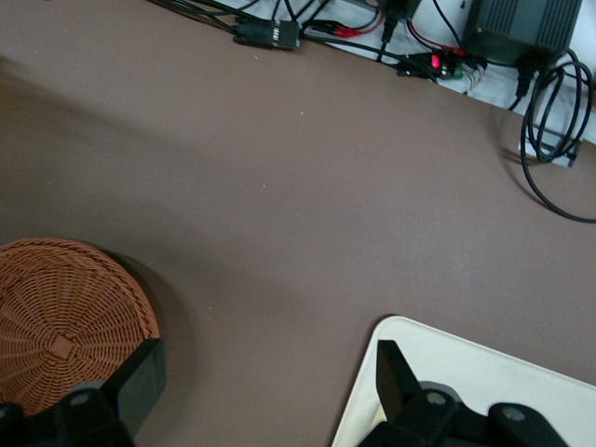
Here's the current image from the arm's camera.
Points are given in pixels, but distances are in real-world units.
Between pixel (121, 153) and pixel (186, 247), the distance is 0.16 m.
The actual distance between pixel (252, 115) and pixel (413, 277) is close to 0.31 m.
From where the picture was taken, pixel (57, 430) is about 0.09 m away.
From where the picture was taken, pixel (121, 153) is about 0.50 m away.
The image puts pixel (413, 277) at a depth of 0.49 m.
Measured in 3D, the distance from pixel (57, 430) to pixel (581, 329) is 0.60 m.
